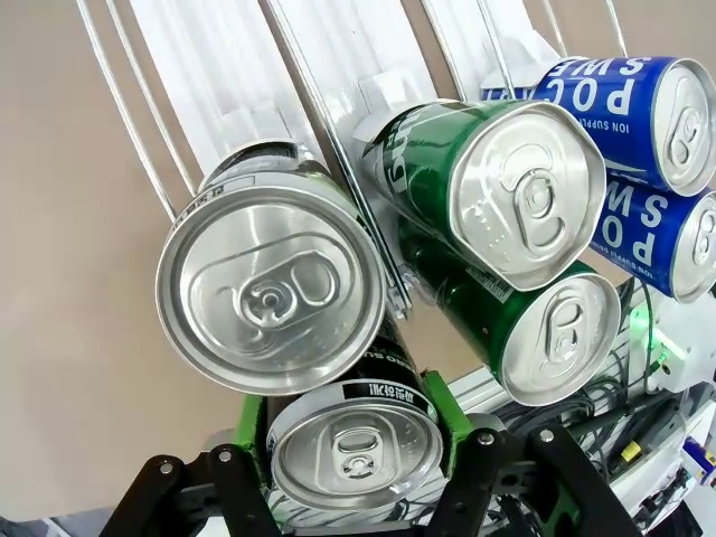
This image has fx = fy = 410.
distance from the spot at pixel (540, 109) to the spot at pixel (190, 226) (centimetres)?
It's about 9.0 cm.
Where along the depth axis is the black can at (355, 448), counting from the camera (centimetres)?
Estimated at 10.8 cm.
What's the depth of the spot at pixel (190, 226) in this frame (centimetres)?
I'd say 8.2 cm.
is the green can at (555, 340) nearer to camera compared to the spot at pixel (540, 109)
No
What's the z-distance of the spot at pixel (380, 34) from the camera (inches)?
Roughly 7.7 in from the viewpoint.
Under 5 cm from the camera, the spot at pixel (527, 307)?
No
